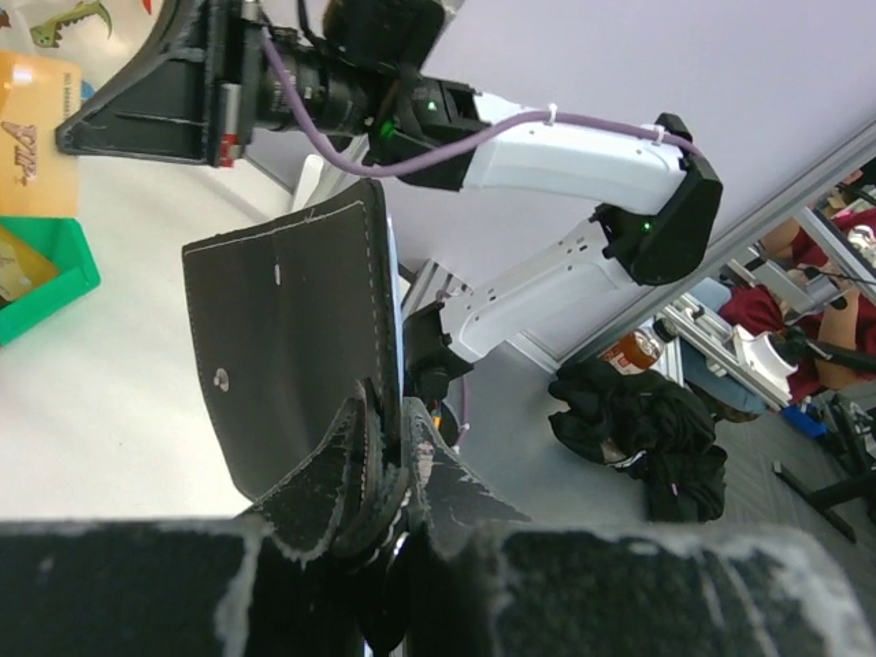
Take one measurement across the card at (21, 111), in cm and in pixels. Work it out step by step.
Physical span ~ 8.5 cm
Edge pixels: (21, 54), (21, 215)
Span in pixels = 215 - 54 = 161 px
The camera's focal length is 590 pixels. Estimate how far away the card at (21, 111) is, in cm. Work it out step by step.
Depth = focal length * physical span / span in pixels = 590 * 8.5 / 161 = 31.1 cm
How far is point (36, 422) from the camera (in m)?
0.513
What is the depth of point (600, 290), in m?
0.578
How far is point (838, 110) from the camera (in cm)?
68.4
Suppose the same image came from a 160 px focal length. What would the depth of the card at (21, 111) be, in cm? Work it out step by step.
Depth = focal length * physical span / span in pixels = 160 * 8.5 / 161 = 8.4 cm
